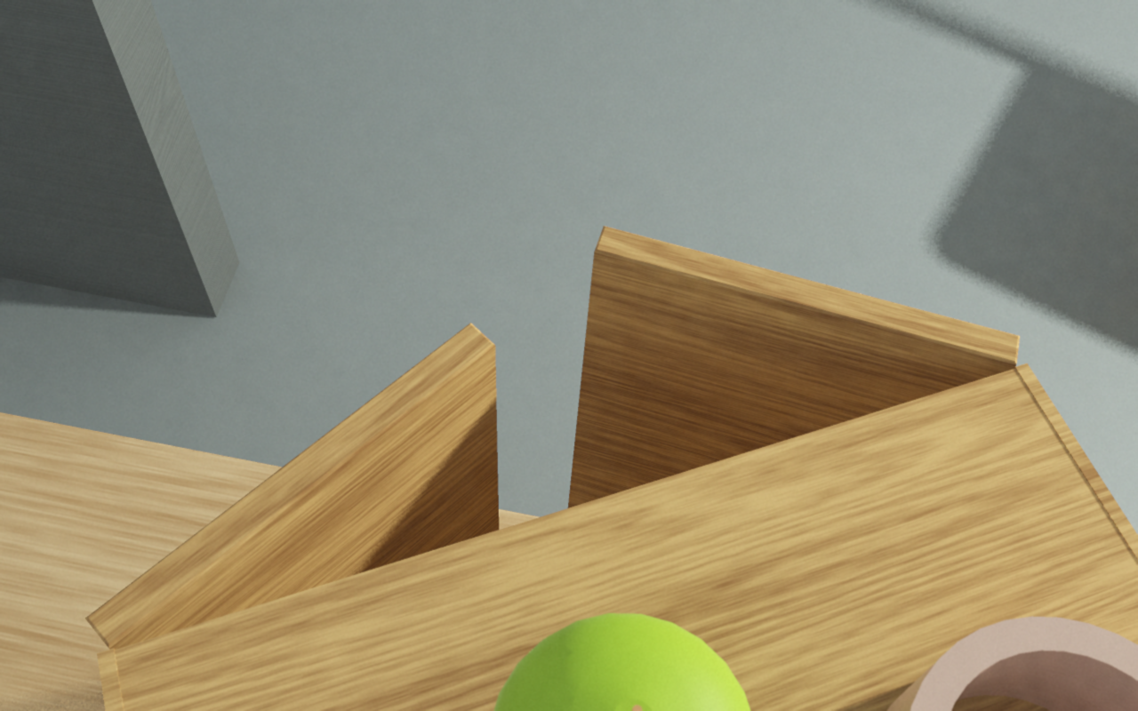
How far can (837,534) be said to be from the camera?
0.408 metres

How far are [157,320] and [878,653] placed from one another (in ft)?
5.222

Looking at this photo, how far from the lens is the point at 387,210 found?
6.301 ft

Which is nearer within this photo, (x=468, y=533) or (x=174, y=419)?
(x=468, y=533)

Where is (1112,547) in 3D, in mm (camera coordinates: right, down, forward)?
(191, 68, 410)

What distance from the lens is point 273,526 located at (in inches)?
16.00

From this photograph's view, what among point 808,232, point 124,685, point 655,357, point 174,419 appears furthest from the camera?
point 808,232

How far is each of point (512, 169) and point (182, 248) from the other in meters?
0.582

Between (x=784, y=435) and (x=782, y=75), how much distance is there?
1.692m

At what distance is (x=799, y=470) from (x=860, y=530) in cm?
3.0

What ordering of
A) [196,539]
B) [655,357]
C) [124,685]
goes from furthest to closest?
[655,357] > [196,539] > [124,685]

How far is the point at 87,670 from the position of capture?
2.718 ft

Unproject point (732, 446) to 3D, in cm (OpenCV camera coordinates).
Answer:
(7.9, 4.4, 56.6)

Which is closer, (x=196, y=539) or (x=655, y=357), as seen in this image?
(x=196, y=539)

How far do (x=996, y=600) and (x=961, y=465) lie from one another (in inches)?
2.01

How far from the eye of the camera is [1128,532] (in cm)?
41.3

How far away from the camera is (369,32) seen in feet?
6.992

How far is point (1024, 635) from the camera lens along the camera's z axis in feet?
1.122

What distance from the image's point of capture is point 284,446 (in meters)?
1.689

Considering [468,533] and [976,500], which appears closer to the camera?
[976,500]

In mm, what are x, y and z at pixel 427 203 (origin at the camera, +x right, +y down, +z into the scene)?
(-235, -252, 1932)

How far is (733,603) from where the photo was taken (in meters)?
0.393

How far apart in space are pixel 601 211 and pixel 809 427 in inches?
56.51
